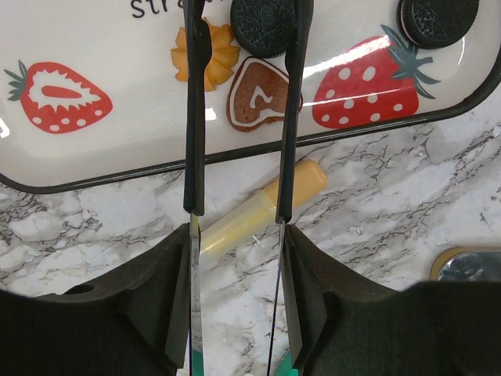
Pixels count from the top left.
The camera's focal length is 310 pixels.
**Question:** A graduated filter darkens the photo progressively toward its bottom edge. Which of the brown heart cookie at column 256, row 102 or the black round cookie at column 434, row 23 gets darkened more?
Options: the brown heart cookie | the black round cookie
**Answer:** the brown heart cookie

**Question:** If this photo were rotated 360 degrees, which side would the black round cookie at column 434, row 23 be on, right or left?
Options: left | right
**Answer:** right

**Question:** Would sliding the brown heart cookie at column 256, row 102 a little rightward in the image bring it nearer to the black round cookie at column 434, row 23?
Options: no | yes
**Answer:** yes

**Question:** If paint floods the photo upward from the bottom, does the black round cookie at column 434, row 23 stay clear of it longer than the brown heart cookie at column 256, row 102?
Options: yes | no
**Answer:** yes

